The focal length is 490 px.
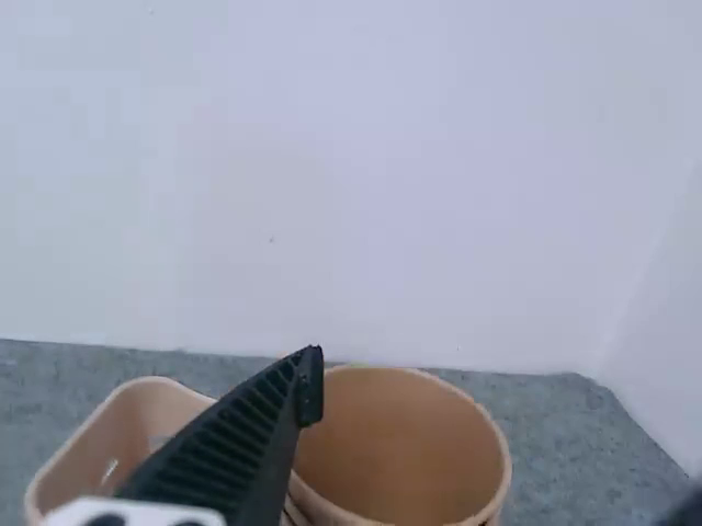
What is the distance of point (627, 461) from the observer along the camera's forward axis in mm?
492

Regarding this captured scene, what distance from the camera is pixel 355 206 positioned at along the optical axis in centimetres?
49.3

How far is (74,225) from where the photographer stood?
1.438ft

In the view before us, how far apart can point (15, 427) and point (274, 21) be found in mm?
360

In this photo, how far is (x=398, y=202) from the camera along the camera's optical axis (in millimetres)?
502

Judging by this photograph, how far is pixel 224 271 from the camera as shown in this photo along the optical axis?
490mm

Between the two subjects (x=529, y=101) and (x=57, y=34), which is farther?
(x=529, y=101)

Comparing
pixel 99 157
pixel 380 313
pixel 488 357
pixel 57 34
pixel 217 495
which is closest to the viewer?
pixel 217 495

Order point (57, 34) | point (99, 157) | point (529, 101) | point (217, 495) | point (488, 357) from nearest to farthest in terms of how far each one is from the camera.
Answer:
point (217, 495), point (57, 34), point (99, 157), point (529, 101), point (488, 357)

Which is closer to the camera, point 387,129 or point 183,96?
point 183,96

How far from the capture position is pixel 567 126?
1.651ft

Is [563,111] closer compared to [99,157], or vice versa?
[99,157]

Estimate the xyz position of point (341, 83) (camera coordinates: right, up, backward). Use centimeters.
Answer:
(-1.8, 15.8, -43.6)

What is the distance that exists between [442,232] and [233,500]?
46.9 cm

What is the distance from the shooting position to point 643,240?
59.7cm

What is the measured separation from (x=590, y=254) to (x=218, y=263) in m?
0.426

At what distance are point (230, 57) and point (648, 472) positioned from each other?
1.794ft

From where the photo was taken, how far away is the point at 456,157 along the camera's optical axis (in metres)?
0.493

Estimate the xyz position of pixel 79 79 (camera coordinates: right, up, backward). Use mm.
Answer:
(-221, 145, -389)

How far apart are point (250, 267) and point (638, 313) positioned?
45.4cm

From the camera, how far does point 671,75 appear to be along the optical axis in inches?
19.72

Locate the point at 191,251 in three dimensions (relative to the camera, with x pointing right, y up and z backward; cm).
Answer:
(-16.3, 1.2, -47.4)

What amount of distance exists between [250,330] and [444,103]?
30.2 centimetres
